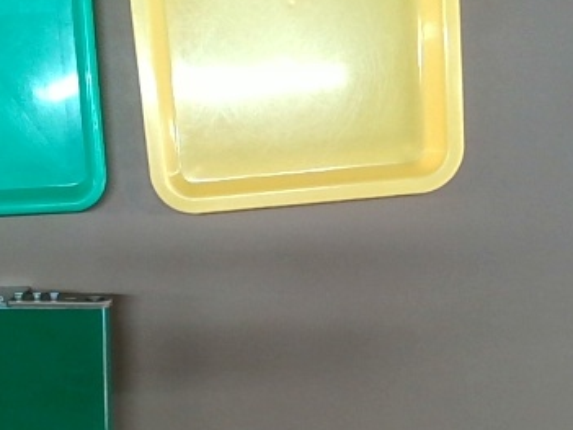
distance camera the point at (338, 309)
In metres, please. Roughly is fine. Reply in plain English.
Around 0.58 meters.
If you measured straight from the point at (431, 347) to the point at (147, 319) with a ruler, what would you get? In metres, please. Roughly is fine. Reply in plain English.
Just about 0.26 meters.
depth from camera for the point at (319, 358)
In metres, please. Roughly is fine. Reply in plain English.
Looks like 0.58 meters.
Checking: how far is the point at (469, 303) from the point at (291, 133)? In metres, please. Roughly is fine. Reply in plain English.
That's roughly 0.22 meters.
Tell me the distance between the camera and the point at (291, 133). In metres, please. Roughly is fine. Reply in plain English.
The point at (291, 133) sits about 0.56 meters away.
